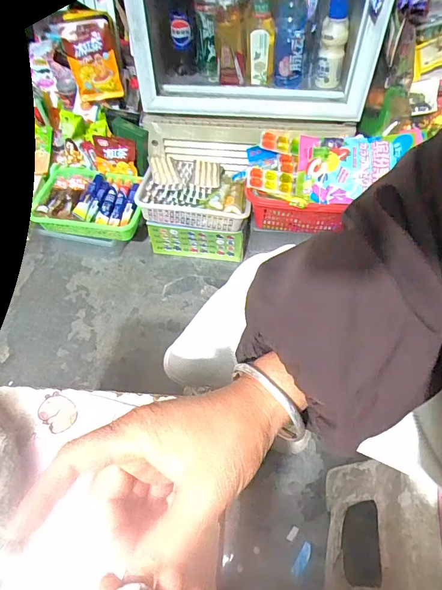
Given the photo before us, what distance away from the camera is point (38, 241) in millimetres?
1016

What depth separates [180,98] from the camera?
88.2 cm

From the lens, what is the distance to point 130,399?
0.35 m

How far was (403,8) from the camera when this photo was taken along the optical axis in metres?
0.69

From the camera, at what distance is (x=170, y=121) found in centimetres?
91.3

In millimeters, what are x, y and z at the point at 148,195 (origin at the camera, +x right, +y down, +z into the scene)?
(-171, -235, 903)

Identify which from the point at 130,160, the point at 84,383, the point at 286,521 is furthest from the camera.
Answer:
the point at 130,160

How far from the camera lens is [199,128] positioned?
920 millimetres

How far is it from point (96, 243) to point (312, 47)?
69.0 centimetres

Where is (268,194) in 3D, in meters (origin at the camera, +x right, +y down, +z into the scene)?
(0.105, -0.222, 0.848)

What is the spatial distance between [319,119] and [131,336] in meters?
0.66

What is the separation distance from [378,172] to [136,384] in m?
0.68

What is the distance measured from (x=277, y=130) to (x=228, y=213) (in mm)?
228

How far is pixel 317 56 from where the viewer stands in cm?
87.5

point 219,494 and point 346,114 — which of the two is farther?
point 346,114

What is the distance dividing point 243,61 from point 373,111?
0.32 m

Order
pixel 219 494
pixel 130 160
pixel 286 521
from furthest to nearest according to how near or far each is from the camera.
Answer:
1. pixel 130 160
2. pixel 286 521
3. pixel 219 494

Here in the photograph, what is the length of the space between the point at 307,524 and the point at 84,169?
943 millimetres

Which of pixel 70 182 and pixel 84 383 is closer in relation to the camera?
pixel 84 383

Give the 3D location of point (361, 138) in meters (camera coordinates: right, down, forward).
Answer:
(0.312, -0.348, 0.852)

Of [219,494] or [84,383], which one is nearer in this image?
[219,494]

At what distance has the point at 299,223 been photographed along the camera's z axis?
89.9 centimetres

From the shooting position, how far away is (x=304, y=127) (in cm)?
88.5
